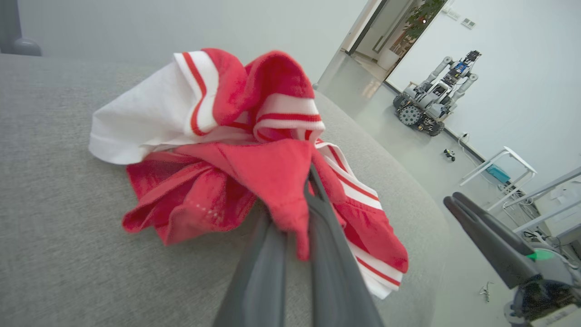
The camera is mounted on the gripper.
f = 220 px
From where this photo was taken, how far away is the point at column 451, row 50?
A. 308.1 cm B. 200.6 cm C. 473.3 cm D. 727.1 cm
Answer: A.
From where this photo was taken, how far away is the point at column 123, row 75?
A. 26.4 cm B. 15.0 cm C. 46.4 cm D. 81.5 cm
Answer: A.
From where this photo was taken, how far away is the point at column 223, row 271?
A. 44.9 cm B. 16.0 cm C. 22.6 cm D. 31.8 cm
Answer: B.
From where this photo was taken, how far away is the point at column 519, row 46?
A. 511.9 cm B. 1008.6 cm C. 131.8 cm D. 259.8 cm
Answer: D.
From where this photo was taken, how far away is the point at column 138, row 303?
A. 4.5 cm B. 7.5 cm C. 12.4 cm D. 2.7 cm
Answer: C.
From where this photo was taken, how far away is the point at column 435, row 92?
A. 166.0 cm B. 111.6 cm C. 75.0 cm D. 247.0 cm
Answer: D.
